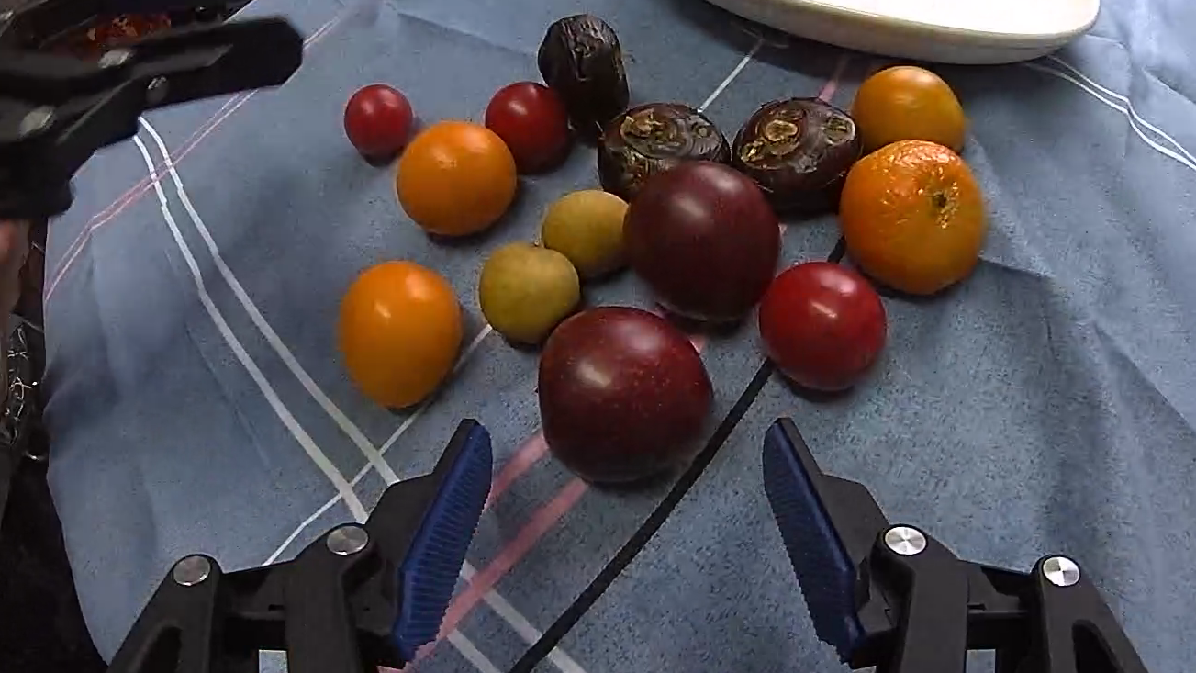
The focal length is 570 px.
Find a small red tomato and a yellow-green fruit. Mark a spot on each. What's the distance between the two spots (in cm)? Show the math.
Small red tomato: at (821, 321), depth ≈ 12.3 cm
Yellow-green fruit: at (526, 285), depth ≈ 14.2 cm
Offset across the image ≈ 7.0 cm
Depth offset = 14.2 - 12.3 = 1.9 cm
Total distance = √(offset across the image² + depth offset²) = √(7.0² + 1.9²) = 7.3 cm
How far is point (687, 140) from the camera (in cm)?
17.0
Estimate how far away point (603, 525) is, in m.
0.12
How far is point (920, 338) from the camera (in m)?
0.14
